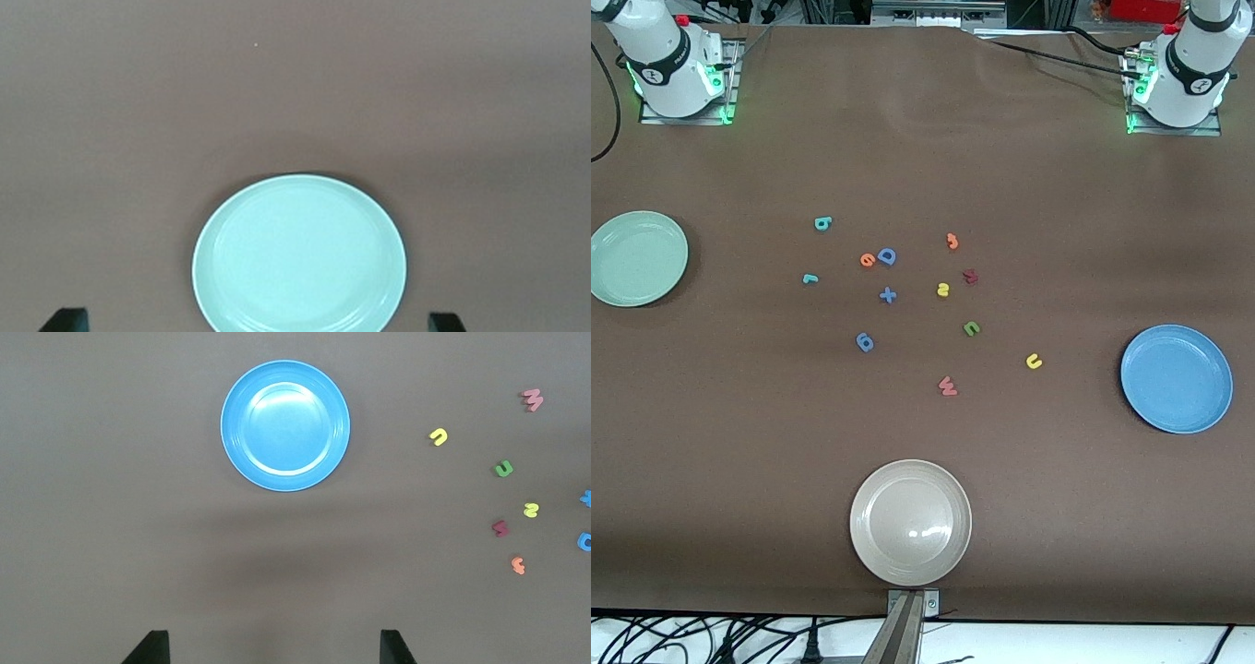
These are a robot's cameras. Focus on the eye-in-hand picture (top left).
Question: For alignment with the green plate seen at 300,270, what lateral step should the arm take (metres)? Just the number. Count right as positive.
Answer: 0.013

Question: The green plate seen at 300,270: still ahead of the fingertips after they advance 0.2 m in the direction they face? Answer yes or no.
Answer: Yes.

